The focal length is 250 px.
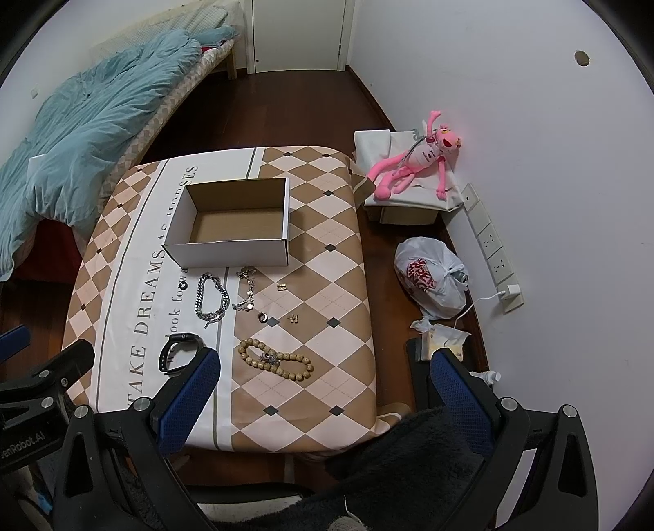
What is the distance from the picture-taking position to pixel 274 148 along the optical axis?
0.504m

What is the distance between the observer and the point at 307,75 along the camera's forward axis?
174.5 centimetres

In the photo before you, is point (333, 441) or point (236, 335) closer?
point (333, 441)

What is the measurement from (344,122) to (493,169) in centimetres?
107.6

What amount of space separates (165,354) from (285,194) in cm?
28.8

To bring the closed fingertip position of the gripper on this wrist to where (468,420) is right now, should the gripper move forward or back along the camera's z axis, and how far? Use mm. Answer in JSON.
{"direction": "back", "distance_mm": 61}

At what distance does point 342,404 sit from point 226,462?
578 mm

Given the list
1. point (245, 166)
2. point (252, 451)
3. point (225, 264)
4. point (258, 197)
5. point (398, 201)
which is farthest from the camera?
point (398, 201)

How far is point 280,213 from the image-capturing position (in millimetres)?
419

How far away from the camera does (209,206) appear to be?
0.399 metres

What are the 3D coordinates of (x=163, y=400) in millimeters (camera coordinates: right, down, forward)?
(-55, 42, 65)

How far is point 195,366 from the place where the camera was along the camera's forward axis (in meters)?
0.087

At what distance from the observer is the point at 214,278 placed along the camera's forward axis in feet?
1.173

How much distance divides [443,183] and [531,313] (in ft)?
1.779

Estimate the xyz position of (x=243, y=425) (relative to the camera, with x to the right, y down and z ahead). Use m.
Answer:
(-0.105, 0.189, 0.272)

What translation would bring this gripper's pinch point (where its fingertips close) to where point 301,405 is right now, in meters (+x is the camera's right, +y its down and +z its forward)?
(-0.030, 0.126, 0.162)

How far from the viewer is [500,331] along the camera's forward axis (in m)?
0.633

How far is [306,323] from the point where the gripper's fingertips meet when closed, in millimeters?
215

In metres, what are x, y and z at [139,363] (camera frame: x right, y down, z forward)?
(-0.277, 0.129, 0.287)

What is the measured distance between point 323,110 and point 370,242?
110.7 centimetres

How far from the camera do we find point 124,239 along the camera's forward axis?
1.232 ft

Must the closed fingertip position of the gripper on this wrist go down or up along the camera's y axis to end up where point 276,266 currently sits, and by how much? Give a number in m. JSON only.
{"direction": "up", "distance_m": 0.053}

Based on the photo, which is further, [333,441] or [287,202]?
[287,202]

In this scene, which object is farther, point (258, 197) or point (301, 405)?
point (258, 197)

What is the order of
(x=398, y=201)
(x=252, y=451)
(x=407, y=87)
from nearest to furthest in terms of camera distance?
(x=252, y=451), (x=398, y=201), (x=407, y=87)

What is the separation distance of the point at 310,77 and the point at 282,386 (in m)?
2.393

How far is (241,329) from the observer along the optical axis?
12.95 inches
